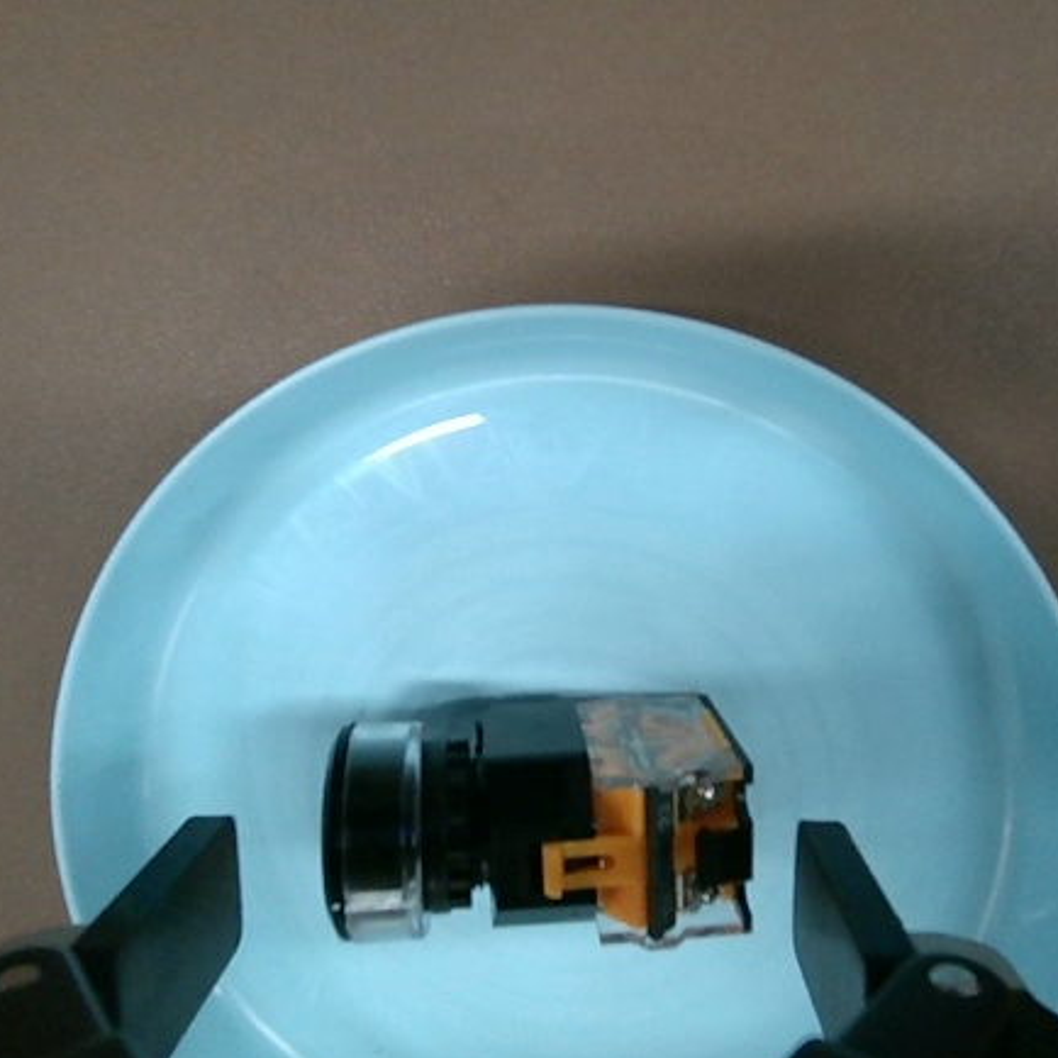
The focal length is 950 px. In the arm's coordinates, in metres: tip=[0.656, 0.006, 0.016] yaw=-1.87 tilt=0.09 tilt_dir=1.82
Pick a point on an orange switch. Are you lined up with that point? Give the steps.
Orange switch: at (547, 817)
Going straight down, the gripper lands at: (516, 872)
Gap right in the image ≈ 0.007 m
Gap up in the image ≈ 0.018 m
Image right, in the arm's axes = (cos(yaw), sin(yaw)) = (cos(-1.87), sin(-1.87)) = (-0.295, -0.956)
Image up, in the arm's axes = (-sin(yaw), cos(yaw)) = (0.956, -0.295)
Move = gap right × image right + gap up × image up = 0.007 × (-0.295, -0.956) + 0.018 × (0.956, -0.295) = (0.015, -0.012) m
Target = tip + move = (0.656, 0.006) + (0.015, -0.012) = (0.671, -0.006) m
Length of the move = √(0.015² + (-0.012)²) = 0.019 m
Lined up (within 0.02 m)? 0.019 < 0.02, so yes
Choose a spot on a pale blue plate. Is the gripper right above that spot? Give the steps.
Pale blue plate: at (593, 481)
Going straight down, the gripper lands at: (516, 872)
Gap right in the image ≈ 0.014 m
Gap up in the image ≈ 0.067 m
Image right, in the arm's axes = (cos(yaw), sin(yaw)) = (cos(-1.87), sin(-1.87)) = (-0.295, -0.956)
Image up, in the arm's axes = (-sin(yaw), cos(yaw)) = (0.956, -0.295)
Move = gap right × image right + gap up × image up = 0.014 × (-0.295, -0.956) + 0.067 × (0.956, -0.295) = (0.060, -0.033) m
Target = tip + move = (0.656, 0.006) + (0.060, -0.033) = (0.716, -0.027) m
Length of the move = √(0.060² + (-0.033)²) = 0.068 m
Lined up (within 0.02 m)? 0.068 ≥ 0.02, so no
